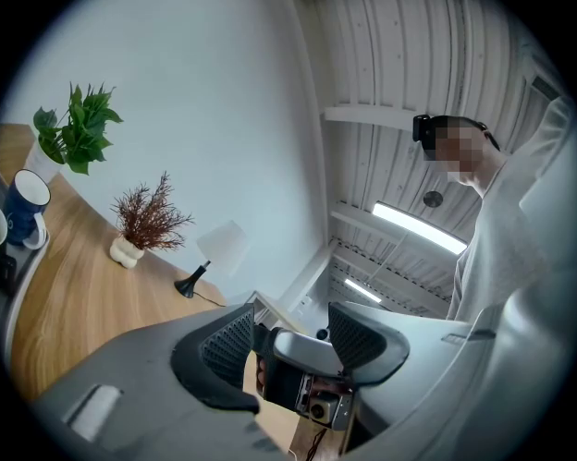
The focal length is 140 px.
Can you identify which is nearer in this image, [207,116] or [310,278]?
[207,116]

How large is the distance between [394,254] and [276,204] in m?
2.466

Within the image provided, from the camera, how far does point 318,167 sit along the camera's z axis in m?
1.806

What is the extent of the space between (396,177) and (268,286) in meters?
2.440

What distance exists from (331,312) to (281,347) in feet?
0.178

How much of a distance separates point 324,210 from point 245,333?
2449 millimetres

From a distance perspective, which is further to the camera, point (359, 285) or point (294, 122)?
point (359, 285)

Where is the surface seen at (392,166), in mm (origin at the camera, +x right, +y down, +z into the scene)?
(1333, -816, 1453)

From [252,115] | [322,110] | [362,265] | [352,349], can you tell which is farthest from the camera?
[362,265]

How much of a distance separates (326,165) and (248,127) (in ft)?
3.875

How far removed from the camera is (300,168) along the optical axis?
1.618 meters

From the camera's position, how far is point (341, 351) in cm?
8.4

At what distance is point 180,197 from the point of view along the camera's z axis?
0.816m

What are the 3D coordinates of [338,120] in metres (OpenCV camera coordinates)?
(0.557, -1.215, 1.252)

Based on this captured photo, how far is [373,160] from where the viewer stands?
1.584 meters

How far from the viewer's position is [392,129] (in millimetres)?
1146

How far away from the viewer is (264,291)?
6.868ft

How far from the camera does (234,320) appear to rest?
3.05 inches

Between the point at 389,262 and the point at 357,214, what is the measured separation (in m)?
1.403

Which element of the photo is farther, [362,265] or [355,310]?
[362,265]

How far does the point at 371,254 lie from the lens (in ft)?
9.658

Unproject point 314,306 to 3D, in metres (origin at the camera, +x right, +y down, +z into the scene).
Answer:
(0.779, 2.248, 3.804)

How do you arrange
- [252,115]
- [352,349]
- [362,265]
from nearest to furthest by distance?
[352,349] → [252,115] → [362,265]
